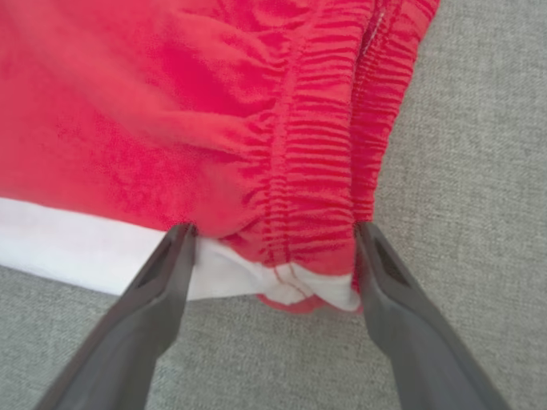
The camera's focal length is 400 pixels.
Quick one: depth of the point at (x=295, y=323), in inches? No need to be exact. Roughly 4 in from the viewpoint.
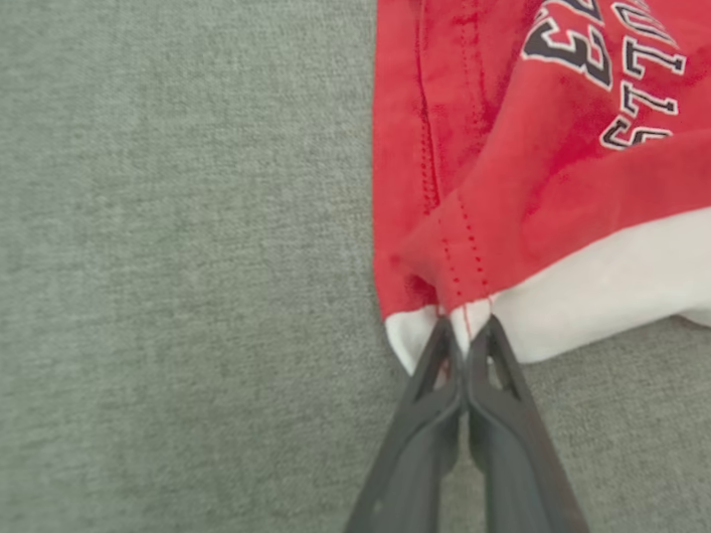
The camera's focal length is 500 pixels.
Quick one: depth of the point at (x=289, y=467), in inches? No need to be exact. Roughly 4 in from the viewpoint.
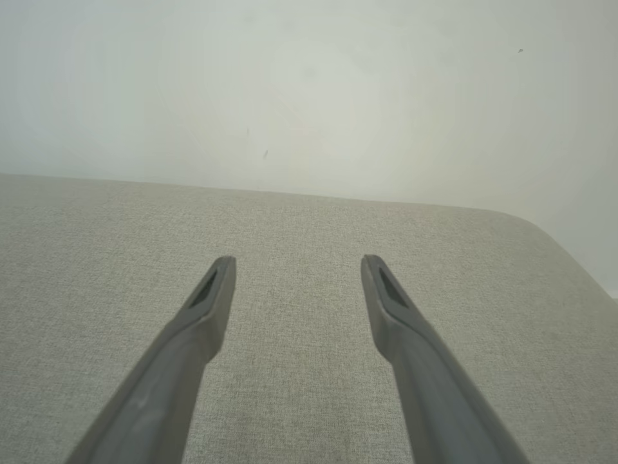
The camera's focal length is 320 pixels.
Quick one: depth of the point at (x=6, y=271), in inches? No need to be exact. Roughly 10 in from the viewpoint.
